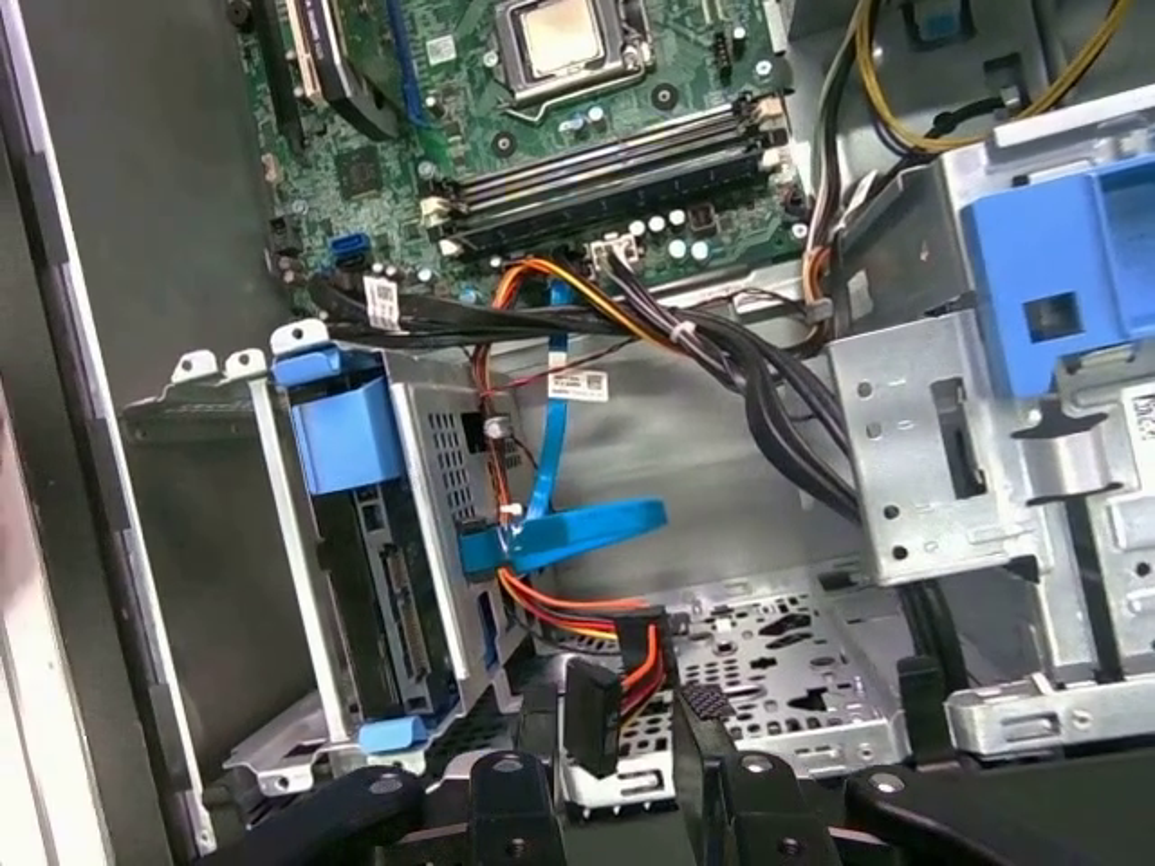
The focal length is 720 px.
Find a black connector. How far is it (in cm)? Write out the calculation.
Location: (594, 713)
Endpoints: (588, 772), (594, 664)
Apparent size = sqrt((594 - 588)^2 + (772 - 664)^2) = 108 px
Real size ≈ 2.7 cm
Depth = focal length * real size / apparent size = 720 * 2.7 / 108 = 18.0 cm
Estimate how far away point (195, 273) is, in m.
0.280
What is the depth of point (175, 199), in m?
0.276
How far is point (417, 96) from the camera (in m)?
0.330
